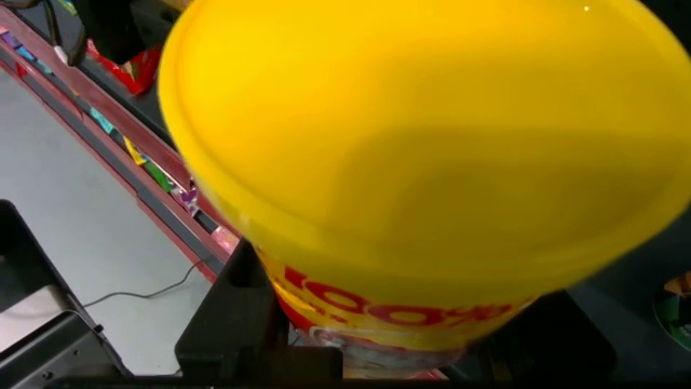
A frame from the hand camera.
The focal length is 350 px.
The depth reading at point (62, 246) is 1.31 metres.
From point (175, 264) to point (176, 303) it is 0.13 metres.
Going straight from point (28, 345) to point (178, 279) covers 0.85 metres.
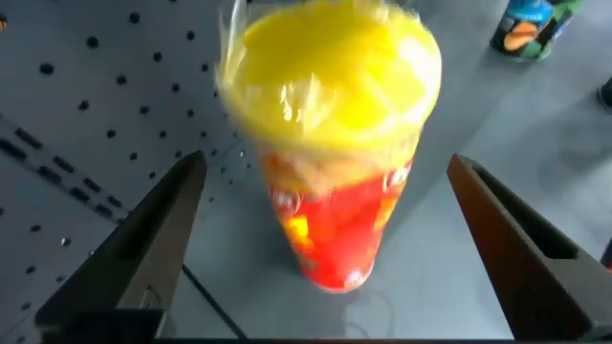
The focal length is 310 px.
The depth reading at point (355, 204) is 0.14 metres.
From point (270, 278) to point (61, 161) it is 0.17 metres.
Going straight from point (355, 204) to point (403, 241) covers 0.16 metres.
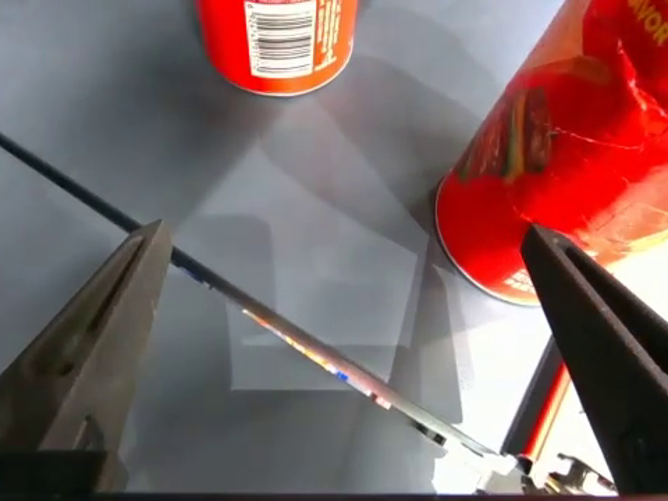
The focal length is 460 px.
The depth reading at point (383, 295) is 0.17 metres.
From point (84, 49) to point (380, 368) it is 0.19 metres.
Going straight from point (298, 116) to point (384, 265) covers 0.08 metres.
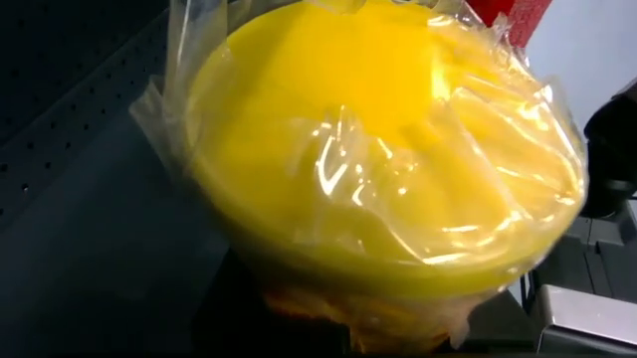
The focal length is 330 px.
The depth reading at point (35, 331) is 0.21 metres.
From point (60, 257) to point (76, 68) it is 0.17 metres.
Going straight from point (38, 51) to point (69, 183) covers 0.11 metres.
